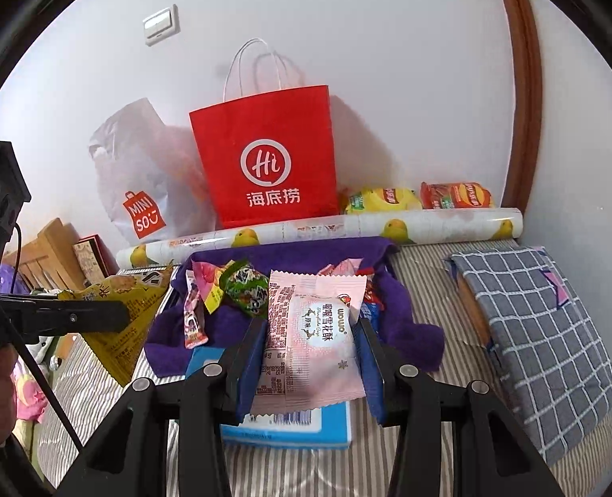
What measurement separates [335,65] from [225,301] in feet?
1.498

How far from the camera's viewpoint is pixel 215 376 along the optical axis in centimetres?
7.1

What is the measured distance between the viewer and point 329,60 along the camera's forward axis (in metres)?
0.370

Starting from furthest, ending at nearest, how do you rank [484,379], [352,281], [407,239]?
[407,239]
[484,379]
[352,281]

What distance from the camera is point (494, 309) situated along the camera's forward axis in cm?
22.7

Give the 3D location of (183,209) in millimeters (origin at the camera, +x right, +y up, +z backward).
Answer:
(-233, 77, -426)

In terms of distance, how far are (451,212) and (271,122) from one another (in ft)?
1.110

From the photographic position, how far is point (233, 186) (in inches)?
16.38

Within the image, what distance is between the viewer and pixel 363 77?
386 millimetres

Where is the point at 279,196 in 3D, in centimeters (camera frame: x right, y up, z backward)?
(-4.6, 9.1, -42.2)

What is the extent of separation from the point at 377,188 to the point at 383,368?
1.641 ft

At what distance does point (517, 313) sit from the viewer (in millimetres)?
222

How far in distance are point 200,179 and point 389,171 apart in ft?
1.316

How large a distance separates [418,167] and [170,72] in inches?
23.10

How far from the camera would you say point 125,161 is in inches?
13.01

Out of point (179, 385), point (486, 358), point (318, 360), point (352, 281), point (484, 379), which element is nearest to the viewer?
point (179, 385)

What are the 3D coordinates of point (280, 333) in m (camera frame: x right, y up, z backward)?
(-0.011, -0.038, -0.104)

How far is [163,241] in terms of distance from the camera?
1.407ft

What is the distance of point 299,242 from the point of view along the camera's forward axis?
1.305ft

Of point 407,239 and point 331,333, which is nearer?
point 331,333

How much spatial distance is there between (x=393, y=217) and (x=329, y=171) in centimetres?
12.9

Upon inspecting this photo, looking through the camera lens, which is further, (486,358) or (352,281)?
(486,358)
